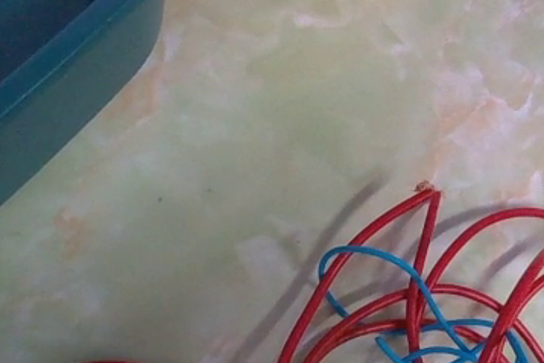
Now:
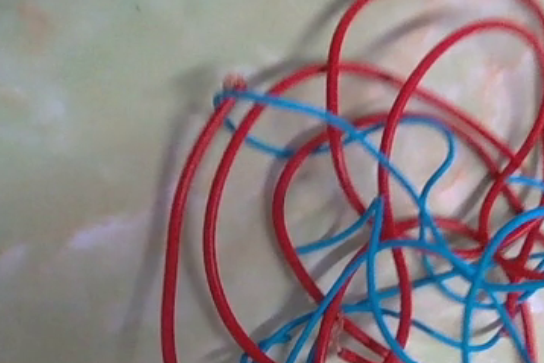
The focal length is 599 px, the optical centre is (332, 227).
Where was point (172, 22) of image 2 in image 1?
[192, 207]
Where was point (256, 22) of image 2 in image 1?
[268, 193]
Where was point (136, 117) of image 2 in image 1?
[165, 302]
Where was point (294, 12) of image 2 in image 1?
[303, 178]
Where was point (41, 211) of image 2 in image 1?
out of view
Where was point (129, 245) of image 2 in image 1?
out of view
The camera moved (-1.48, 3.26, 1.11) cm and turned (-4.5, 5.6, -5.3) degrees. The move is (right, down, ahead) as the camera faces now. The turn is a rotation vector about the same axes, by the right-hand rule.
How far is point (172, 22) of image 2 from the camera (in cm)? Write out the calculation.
Same point in image 1: (192, 207)
Lens distortion: small
With the camera's turn undone = (192, 207) rotated by (4.5, -5.6, 5.3) degrees = (132, 142)
Disparity in y = 142 - 22 = 120 px
Pixels from centre = 142 - 227 = -85 px
Depth = (focal length * move down - pixels from centre * move ahead) / disparity = (599 * 3.26 - (-85) * 1.11) / 120 = (1952.74 - (-94.35)) / 120 = 2047.09 / 120 = 17.1 cm
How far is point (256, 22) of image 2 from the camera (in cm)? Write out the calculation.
Same point in image 1: (268, 193)
Lens distortion: small
With the camera's turn undone = (268, 193) rotated by (4.5, -5.6, 5.3) degrees = (213, 136)
Disparity in y = 136 - 22 = 114 px
Pixels from centre = 136 - 227 = -91 px
Depth = (focal length * move down - pixels from centre * move ahead) / disparity = (599 * 3.26 - (-91) * 1.11) / 114 = (1952.74 - (-101.01)) / 114 = 2053.75 / 114 = 18.0 cm
